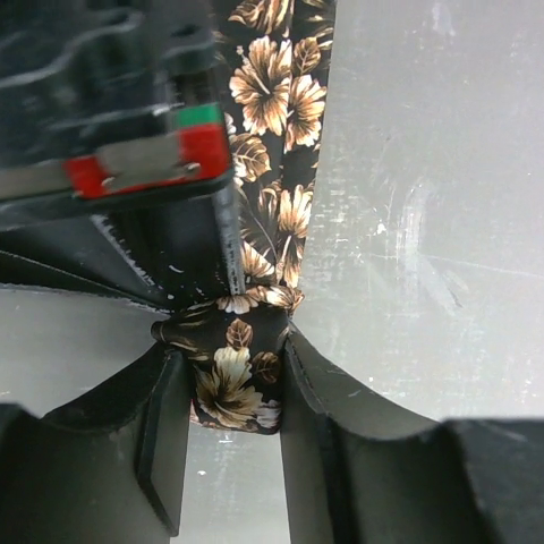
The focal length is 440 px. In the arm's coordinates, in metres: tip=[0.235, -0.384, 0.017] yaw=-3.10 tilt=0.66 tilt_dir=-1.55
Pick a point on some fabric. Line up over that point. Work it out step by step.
Fabric: at (273, 42)
Where the gripper would land: (233, 329)
Offset right in the image: about 0.013 m
Offset up in the image: about 0.088 m
Image right, in the arm's axes = (cos(yaw), sin(yaw)) = (cos(-3.10), sin(-3.10)) = (-0.999, -0.042)
Image up, in the arm's axes = (-sin(yaw), cos(yaw)) = (0.042, -0.999)
Move = offset right * image right + offset up * image up = 0.013 * (-0.999, -0.042) + 0.088 * (0.042, -0.999) = (-0.009, -0.088) m
New position = tip + move = (0.235, -0.384) + (-0.009, -0.088) = (0.226, -0.472) m
Distance to move = sqrt((-0.009)^2 + (-0.088)^2) = 0.088 m
Already lined up (within 0.02 m)? 0.088 >= 0.02, so no
